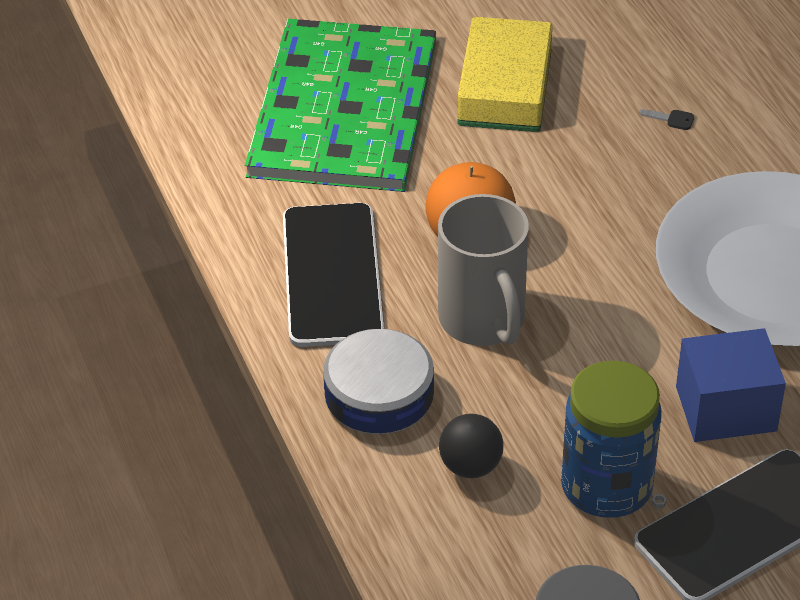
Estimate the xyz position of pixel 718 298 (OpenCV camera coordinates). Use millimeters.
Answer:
(258, -1, 1674)

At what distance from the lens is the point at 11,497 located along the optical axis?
8.303 ft

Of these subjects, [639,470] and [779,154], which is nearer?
[639,470]

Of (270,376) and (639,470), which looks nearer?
(639,470)

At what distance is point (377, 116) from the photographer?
181.9 cm

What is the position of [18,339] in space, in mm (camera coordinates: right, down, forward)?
(-500, 52, 2713)

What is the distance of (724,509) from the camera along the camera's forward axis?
4.987 feet

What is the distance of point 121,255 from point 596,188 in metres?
1.18

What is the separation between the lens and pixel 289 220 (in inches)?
68.45

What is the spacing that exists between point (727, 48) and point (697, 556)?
0.59 meters

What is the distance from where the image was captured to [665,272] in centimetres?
166.8

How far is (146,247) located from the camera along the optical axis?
111.38 inches

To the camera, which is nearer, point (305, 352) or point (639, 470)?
point (639, 470)

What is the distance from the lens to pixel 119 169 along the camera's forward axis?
293.9 centimetres

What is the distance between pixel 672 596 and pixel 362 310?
0.36 m

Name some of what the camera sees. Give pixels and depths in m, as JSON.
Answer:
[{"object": "can", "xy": [378, 381], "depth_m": 1.576}, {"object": "ball", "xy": [471, 445], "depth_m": 1.521}]

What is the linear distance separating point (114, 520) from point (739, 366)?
3.755 feet

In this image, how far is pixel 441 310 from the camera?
5.415 feet
